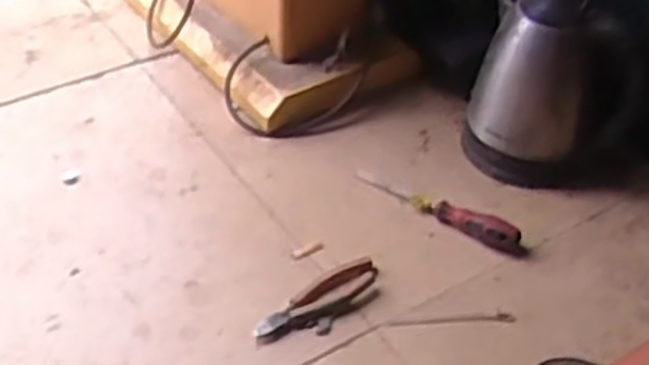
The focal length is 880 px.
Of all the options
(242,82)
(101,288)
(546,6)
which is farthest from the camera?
(242,82)

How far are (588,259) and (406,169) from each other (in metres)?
0.26

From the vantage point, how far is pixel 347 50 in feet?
4.09

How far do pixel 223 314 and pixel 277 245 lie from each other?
123 millimetres

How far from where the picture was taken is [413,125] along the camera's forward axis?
1.23 metres

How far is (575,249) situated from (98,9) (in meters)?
0.84

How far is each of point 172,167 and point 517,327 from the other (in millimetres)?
474

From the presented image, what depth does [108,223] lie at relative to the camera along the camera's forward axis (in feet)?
3.40

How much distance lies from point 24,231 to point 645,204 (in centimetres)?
77.2

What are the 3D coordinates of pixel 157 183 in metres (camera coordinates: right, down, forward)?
(-0.209, 0.002, 1.101)

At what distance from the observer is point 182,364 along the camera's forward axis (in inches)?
35.09

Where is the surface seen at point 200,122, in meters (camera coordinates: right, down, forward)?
(-0.169, -0.081, 1.193)

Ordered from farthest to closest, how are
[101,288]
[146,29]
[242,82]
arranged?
[146,29] → [242,82] → [101,288]

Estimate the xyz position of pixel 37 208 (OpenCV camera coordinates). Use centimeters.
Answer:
(-34.5, 3.1, 105.1)

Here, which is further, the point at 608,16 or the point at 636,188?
the point at 636,188

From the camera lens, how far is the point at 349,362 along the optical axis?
0.91 metres

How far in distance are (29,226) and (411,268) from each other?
1.470ft

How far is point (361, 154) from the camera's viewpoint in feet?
3.84

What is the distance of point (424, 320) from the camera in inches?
37.60

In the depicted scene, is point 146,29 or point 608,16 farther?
point 146,29

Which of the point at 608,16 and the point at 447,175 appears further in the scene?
the point at 447,175

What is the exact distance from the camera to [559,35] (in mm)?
1036

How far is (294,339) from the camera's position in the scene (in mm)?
918
